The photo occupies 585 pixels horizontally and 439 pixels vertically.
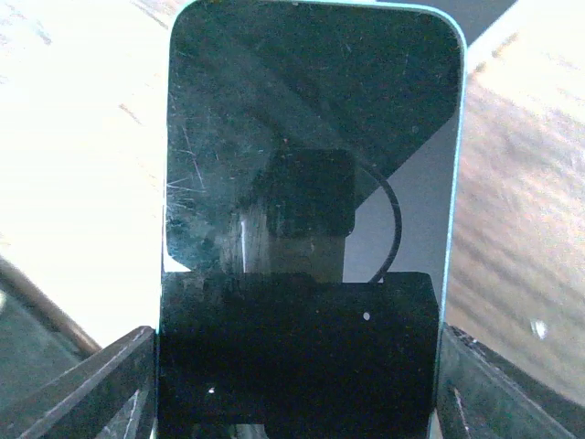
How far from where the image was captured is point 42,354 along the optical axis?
189 millimetres

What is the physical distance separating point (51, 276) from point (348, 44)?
0.705 ft

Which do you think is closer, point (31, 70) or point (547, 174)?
point (547, 174)

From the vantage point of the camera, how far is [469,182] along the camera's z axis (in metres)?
0.176

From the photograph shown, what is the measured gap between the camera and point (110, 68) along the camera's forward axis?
25.6 cm

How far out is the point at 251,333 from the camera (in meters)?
0.087

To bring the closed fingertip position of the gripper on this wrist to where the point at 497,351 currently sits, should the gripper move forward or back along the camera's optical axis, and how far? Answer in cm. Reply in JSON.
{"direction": "forward", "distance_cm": 5.5}

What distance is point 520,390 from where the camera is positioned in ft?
0.204

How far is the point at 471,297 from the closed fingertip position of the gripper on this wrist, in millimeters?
102

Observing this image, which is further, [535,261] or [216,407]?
[535,261]

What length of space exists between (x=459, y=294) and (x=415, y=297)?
88 millimetres

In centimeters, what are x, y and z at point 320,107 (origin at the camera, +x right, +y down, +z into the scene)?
(0.7, -2.6, 8.4)

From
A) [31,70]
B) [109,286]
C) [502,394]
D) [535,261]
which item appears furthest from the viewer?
[31,70]

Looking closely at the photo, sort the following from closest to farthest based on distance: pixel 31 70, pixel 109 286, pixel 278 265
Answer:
pixel 278 265, pixel 109 286, pixel 31 70

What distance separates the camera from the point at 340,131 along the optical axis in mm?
84

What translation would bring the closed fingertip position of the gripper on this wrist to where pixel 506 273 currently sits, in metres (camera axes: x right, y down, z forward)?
(0.096, -0.010, 0.064)

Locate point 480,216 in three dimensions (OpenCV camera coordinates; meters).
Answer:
(0.091, -0.001, 0.170)

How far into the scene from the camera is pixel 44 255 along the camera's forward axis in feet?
0.709

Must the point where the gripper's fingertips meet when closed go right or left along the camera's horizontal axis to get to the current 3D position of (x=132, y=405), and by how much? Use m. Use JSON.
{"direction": "left", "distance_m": 0.038}

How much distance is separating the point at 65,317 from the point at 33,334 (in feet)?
0.053

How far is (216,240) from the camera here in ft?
0.281

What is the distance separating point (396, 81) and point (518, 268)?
12.1 centimetres

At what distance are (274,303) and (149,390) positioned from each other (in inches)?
1.55

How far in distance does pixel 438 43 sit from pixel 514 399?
0.076 metres

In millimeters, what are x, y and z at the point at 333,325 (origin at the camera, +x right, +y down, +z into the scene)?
(10, 26, 88)

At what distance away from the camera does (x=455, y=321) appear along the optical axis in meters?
0.158

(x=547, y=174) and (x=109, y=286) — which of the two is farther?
(x=109, y=286)
